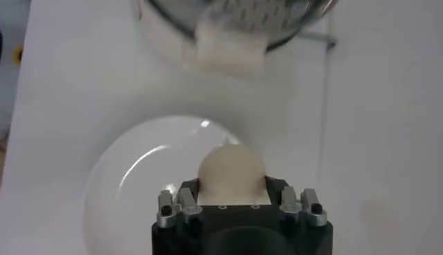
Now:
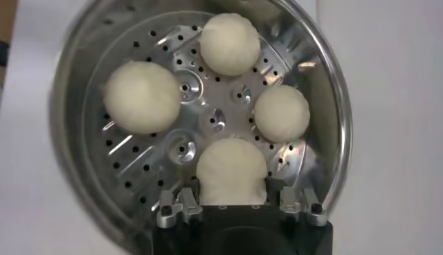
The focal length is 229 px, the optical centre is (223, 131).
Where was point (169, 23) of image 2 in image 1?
out of view
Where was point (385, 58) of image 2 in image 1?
out of view
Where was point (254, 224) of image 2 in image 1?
on the gripper
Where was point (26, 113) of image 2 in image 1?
out of view
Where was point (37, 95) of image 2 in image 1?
out of view
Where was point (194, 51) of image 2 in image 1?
out of view
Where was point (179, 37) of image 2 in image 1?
out of view
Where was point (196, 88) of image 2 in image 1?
out of view
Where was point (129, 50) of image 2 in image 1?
out of view
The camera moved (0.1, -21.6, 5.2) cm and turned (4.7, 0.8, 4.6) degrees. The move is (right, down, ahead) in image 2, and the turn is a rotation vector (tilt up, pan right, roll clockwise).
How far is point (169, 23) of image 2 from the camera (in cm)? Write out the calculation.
Match in image 1: out of view, so can't triangulate
Estimated depth ≈ 27.9 cm
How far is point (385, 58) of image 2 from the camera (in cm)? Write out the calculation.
Match in image 1: out of view, so can't triangulate
Estimated depth ≈ 43.5 cm
